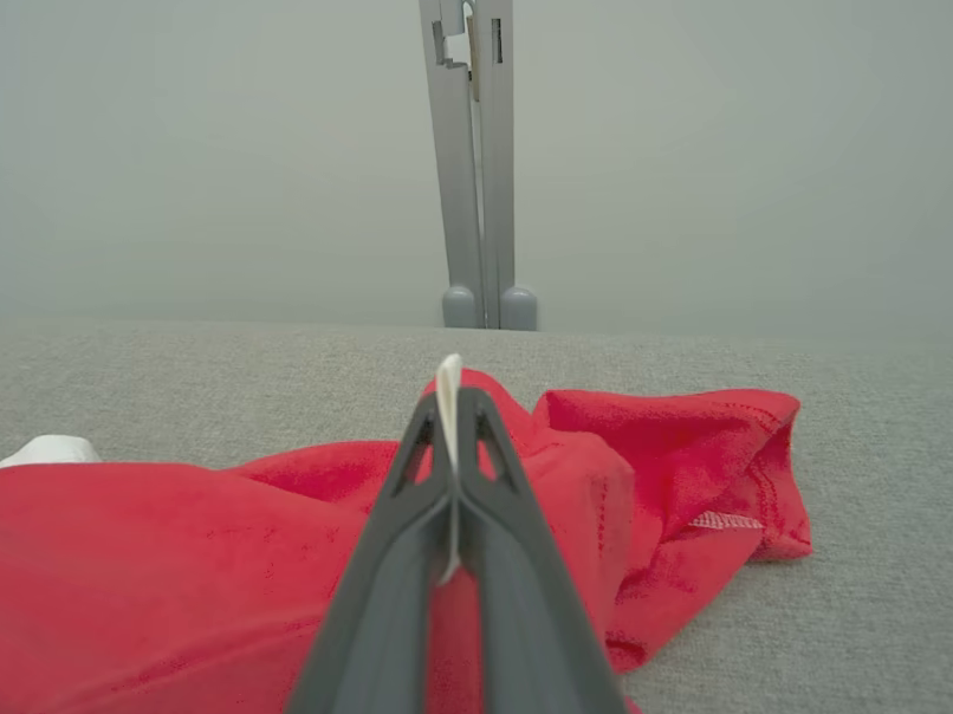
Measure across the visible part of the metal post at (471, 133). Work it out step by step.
Physical span ≈ 7.7 cm
Edge pixels: (433, 136), (514, 131)
Span in pixels = sqrt((514 - 433)^2 + (136 - 131)^2) = 81 px
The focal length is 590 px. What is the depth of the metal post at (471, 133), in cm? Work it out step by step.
Distance = focal length * physical span / span in pixels = 590 * 7.7 / 81 = 56.1 cm
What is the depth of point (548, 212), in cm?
58.2
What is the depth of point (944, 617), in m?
0.186
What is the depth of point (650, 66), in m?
0.487
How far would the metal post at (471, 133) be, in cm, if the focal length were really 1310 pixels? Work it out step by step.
Distance = focal length * physical span / span in pixels = 1310 * 7.7 / 81 = 124.5 cm
